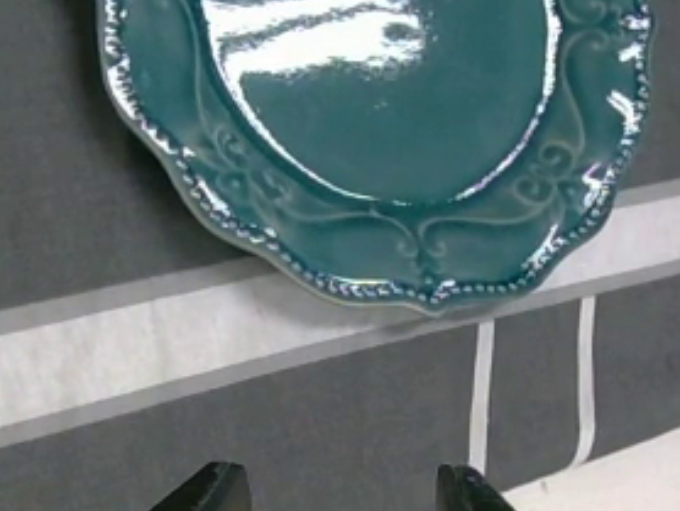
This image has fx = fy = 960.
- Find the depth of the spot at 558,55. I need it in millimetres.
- Depth: 358mm.
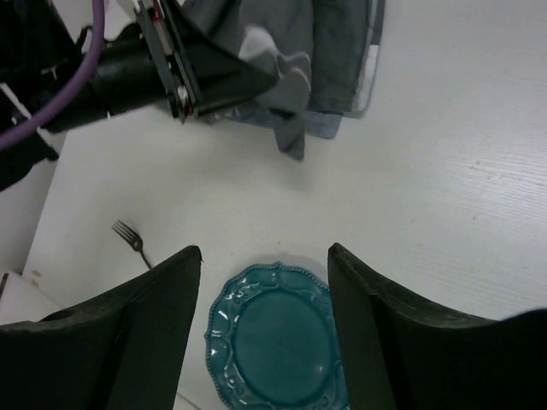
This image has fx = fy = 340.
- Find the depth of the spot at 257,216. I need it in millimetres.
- Depth: 454mm.
